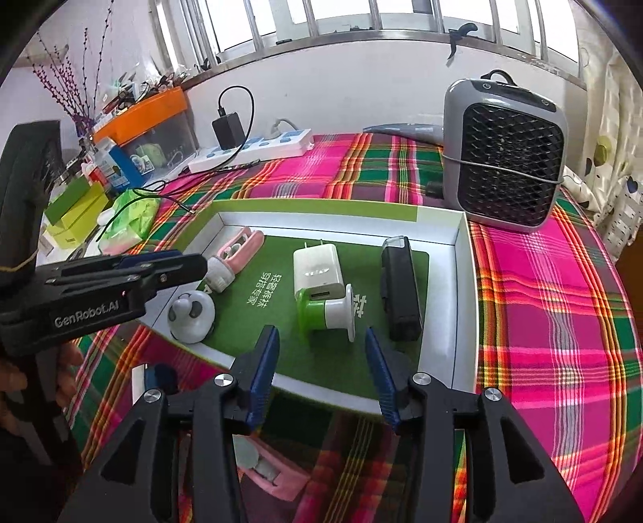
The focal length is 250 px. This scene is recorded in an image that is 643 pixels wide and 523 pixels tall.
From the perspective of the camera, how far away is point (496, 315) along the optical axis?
0.14 metres

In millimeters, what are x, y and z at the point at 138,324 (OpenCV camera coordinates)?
(-176, 53, 189)

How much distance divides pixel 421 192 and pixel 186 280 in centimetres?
24.0

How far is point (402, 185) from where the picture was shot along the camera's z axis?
0.26 meters

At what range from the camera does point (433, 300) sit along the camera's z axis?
0.510ft

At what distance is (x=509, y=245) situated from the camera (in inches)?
6.81

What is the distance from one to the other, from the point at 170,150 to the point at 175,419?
0.68 m

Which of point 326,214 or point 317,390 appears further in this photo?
point 326,214

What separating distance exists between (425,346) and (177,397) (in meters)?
0.13

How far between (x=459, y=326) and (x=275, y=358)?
0.365ft

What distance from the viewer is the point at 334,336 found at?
15.3cm

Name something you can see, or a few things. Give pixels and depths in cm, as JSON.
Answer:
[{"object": "grey heater", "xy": [502, 157], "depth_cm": 13.9}]

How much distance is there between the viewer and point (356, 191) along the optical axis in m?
0.25

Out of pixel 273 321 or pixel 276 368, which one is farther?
pixel 273 321

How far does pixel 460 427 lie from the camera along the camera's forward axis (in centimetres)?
6.2

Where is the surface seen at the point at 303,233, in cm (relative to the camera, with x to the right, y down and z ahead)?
(-1.5, -3.3, 22.2)

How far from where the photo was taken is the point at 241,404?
7.0 centimetres

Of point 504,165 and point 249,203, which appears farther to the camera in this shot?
point 249,203
